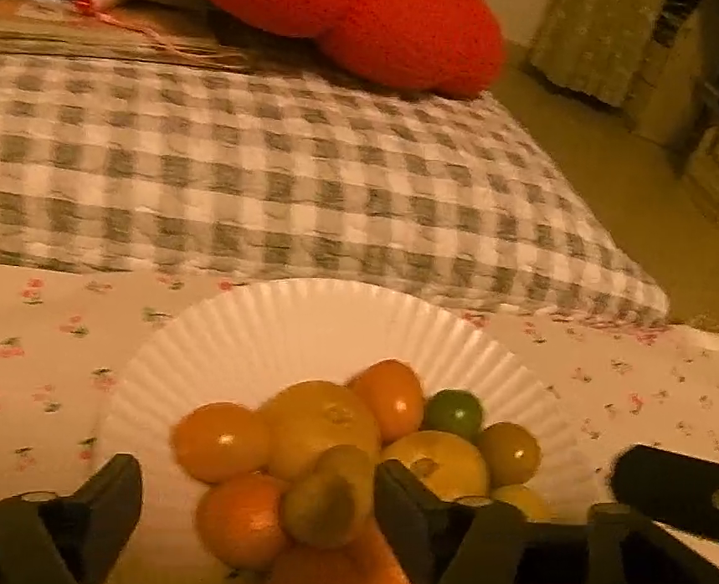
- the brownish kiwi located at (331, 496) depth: 192 mm
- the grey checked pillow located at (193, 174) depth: 324 mm
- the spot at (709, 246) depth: 1589 mm
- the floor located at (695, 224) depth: 1675 mm
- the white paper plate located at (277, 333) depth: 282 mm
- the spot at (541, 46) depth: 2139 mm
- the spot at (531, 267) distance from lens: 399 mm
